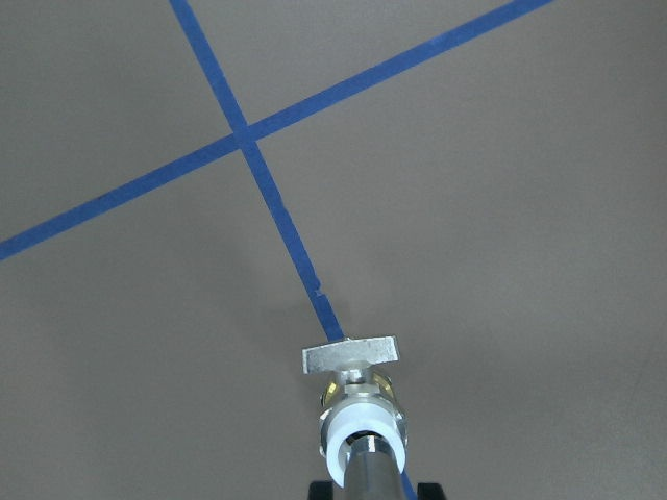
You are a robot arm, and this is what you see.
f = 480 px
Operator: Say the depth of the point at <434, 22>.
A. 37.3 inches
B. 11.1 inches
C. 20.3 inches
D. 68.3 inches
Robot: B.
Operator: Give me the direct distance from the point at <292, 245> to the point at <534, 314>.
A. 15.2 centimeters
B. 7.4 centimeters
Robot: A.
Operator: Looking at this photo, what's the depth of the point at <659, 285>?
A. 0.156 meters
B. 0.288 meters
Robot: B.
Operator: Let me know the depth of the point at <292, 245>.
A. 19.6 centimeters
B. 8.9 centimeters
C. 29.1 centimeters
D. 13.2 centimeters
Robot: C.
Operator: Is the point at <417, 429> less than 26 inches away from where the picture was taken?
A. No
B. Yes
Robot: B.
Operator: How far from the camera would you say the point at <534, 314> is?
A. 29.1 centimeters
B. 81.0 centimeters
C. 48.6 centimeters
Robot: A.
